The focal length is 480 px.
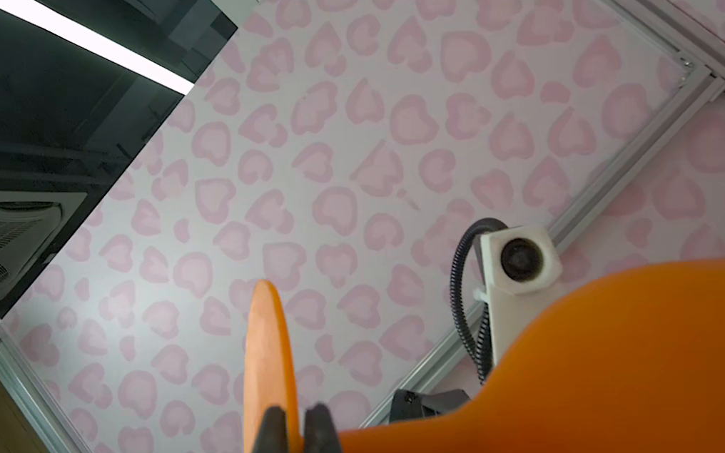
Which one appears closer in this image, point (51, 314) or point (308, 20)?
point (308, 20)

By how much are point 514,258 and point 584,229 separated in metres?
0.466

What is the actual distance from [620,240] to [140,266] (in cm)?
71.2

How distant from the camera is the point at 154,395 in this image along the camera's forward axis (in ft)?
2.530

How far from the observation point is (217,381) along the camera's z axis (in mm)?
763

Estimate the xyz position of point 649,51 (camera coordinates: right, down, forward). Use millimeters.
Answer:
(375, -223, 680)

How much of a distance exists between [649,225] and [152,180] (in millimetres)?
731

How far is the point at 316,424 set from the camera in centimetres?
9.1

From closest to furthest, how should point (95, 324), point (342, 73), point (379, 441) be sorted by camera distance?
point (379, 441) < point (342, 73) < point (95, 324)

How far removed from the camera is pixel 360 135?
73.1cm

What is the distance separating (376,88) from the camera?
2.376ft

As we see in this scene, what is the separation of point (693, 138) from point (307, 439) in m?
0.752

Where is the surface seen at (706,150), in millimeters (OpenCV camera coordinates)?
(435, -98, 685)

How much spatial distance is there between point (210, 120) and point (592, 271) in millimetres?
594

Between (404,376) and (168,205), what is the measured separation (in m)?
0.444

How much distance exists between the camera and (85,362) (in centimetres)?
77.8

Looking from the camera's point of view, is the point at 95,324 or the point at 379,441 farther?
the point at 95,324

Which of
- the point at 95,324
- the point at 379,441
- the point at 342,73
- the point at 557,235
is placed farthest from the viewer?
the point at 95,324

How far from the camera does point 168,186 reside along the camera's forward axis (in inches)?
30.01

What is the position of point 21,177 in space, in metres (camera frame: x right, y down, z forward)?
(-1.793, -0.233, 2.264)

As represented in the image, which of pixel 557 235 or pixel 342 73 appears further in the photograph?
pixel 342 73

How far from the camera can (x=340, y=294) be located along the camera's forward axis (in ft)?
2.443

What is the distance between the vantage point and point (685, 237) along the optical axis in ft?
2.285
